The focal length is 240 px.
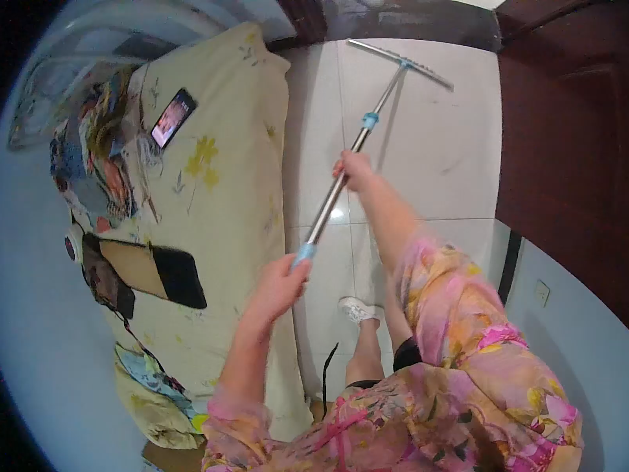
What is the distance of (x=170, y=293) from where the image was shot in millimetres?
727

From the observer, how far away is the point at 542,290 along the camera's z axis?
0.61m

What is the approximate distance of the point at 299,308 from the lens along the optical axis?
3.970 feet

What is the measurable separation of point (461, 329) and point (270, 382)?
35.09 inches

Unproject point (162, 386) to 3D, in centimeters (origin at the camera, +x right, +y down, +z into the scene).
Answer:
(-90.4, 82.0, 95.9)

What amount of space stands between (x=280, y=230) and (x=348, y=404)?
2.127 ft

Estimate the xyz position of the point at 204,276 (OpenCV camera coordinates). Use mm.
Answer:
(-327, 114, 651)

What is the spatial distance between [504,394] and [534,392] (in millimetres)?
21

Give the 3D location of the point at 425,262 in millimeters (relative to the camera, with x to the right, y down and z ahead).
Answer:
(116, 27, 232)

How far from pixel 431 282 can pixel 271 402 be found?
94.9 centimetres

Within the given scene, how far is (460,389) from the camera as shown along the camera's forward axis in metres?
0.12

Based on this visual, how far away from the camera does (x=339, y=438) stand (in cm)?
18.0

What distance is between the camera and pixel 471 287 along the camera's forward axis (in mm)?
194

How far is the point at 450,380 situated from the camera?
0.13m

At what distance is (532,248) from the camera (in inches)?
27.75

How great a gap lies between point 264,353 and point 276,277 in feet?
0.36

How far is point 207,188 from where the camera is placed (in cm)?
56.3
